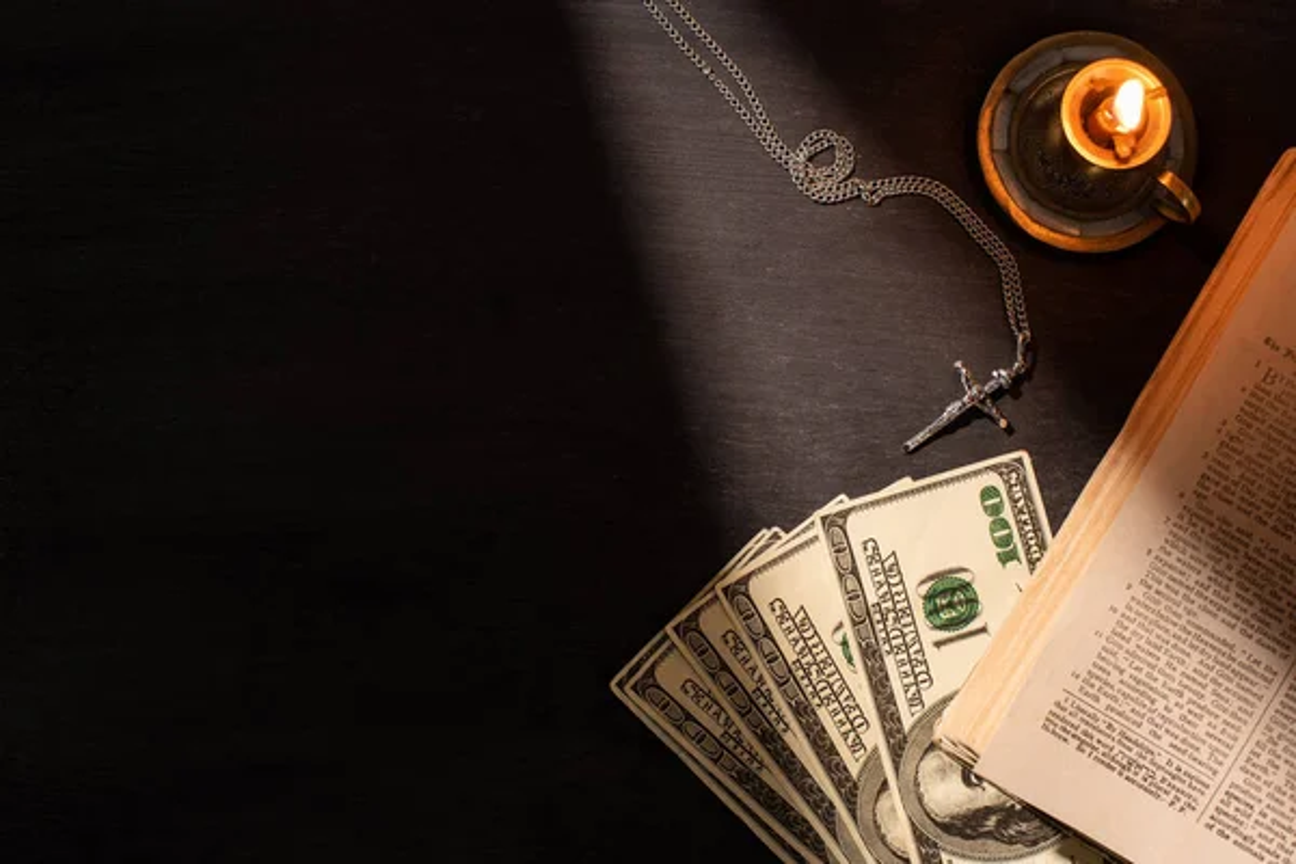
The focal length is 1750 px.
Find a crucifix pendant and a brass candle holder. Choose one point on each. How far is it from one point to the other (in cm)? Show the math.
Crucifix pendant: at (977, 396), depth ≈ 52.8 cm
Brass candle holder: at (1089, 143), depth ≈ 50.6 cm
Gap in the image plane ≈ 7.8 cm
Depth gap = 52.8 - 50.6 = 2.2 cm
Straight-line distance = sqrt(gap in the image plane^2 + depth gap^2) = sqrt(7.8^2 + 2.2^2) = 8.1 cm
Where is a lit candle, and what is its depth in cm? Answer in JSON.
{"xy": [1117, 113], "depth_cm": 49.9}
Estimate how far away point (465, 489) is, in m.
0.53
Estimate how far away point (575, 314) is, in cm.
53.6
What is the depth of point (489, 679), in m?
0.53
